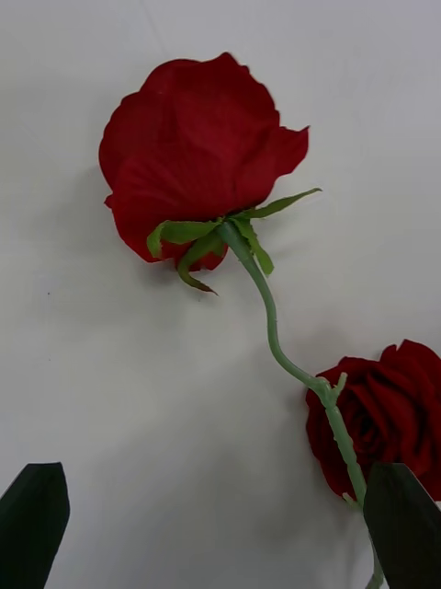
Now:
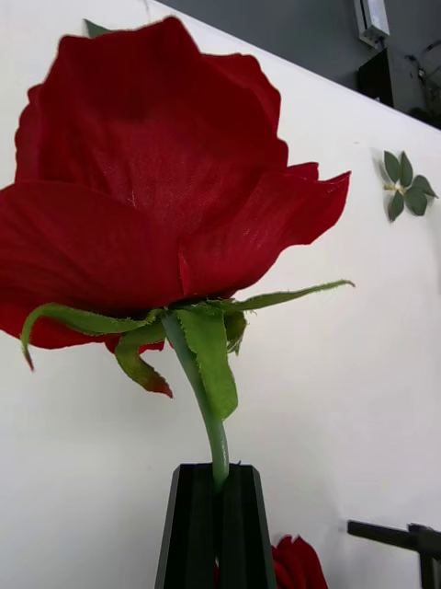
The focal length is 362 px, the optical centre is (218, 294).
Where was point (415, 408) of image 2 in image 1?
out of view
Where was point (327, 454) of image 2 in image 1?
[418, 257]
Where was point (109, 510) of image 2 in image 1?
[166, 353]
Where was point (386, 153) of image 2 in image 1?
out of view
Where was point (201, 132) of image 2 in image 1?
moved
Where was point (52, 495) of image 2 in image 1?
[92, 346]
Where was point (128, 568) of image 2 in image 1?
[209, 410]
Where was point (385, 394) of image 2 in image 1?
out of view
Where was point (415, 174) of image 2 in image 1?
out of view
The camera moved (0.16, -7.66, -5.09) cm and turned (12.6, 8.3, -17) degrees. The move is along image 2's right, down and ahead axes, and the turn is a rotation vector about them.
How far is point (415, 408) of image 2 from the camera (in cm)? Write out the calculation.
In image 1: out of view, so can't triangulate
Depth: about 43.1 cm
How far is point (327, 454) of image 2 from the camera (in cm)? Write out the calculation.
In image 1: (418, 257)
Lens distortion: small
Without the rotation = (418, 257) rotated by (-12.6, -8.3, 17) degrees = (348, 386)
Disparity in y = 386 - 454 = -68 px
Pixels from centre = 386 - 294 = 92 px
Depth = (focal length * move down - pixels from centre * move ahead) / disparity = (362 * (-7.66) - 92 * (-5.09)) / (-68) = (-2772.92 - (-468.28)) / (-68) = -2304.64 / (-68) = 33.9 cm
